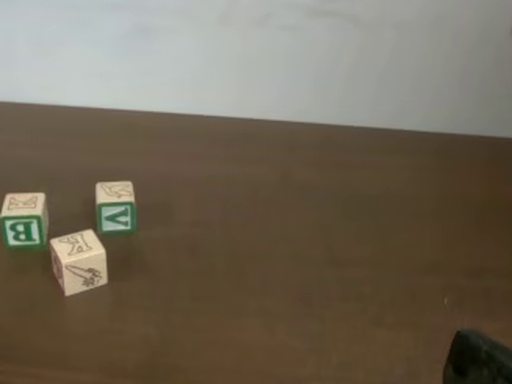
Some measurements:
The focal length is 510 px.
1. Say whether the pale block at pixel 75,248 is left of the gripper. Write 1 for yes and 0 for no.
1
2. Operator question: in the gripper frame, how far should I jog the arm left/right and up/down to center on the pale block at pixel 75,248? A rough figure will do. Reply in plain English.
The in-plane displacement from the gripper axis to the pale block at pixel 75,248 amounts to 0.08 metres to the left and 0.12 metres down.
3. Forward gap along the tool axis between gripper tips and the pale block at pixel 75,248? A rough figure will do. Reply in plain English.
The forward offset of the pale block at pixel 75,248 from the gripper's fingertips along the gripper's pointing direction is 0.22 metres.
